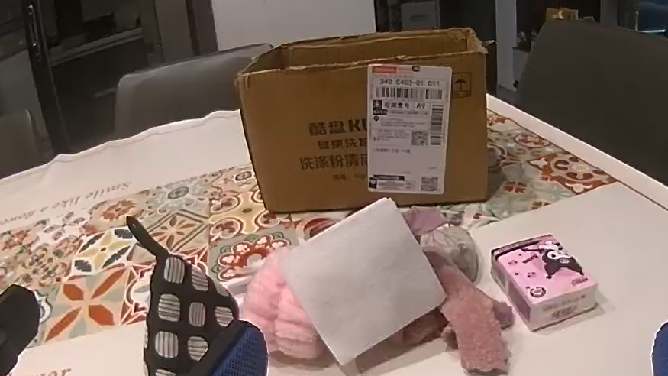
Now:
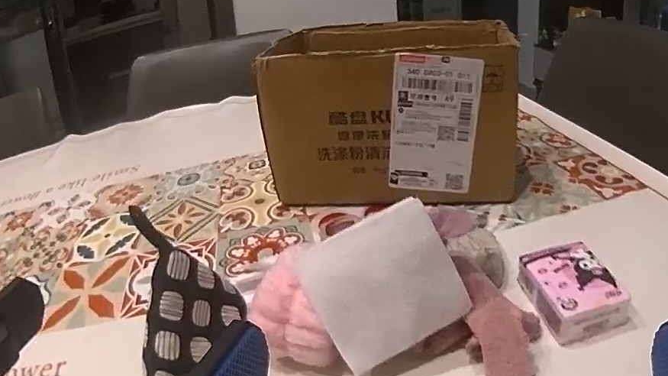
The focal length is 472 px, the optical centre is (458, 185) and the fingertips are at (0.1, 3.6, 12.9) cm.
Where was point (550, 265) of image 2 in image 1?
[520, 257]
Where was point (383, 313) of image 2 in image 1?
[364, 307]
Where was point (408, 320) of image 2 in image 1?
[388, 313]
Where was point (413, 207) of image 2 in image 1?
[386, 207]
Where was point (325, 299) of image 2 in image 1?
[310, 297]
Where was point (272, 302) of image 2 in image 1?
[262, 300]
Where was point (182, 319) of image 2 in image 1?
[179, 320]
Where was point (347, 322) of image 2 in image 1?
[332, 317]
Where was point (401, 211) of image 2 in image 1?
[376, 211]
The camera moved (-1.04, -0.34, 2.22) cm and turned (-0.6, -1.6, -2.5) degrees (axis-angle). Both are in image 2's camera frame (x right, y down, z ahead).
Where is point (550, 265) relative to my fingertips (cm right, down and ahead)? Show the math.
In image 1: (520, 257)
Lens distortion: too large to triangulate
Depth by eye ~ 31.7 cm
Right of the camera ~ 6.3 cm
Down from the camera ~ 5.5 cm
From the fingertips = (right, down, depth) - fingertips = (6.3, 5.5, 31.7) - (0.1, 3.6, 12.9) = (6.2, 1.9, 18.8) cm
Would closing now pinch that exact spot? no
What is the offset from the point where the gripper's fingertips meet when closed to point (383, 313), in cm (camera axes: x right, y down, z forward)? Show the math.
In image 1: (364, 307)
Lens distortion: small
Without the rotation = (364, 307) rotated by (0.6, 1.6, 2.5) degrees = (373, 297)
Parallax in y = 297 - 313 = -16 px
Pixels from centre = 297 - 185 = 112 px
Depth = (focal length * move down - pixels from centre * move ahead) / parallax = (472 * (-0.34) - 112 * 2.22) / (-16) = (-160.48 - 248.64) / (-16) = -409.12 / (-16) = 25.6 cm
Right of the camera ~ -4.2 cm
Down from the camera ~ 7.2 cm
From the fingertips = (right, down, depth) - fingertips = (-4.2, 7.2, 25.6) - (0.1, 3.6, 12.9) = (-4.3, 3.6, 12.7) cm
Would closing now pinch that exact spot? no
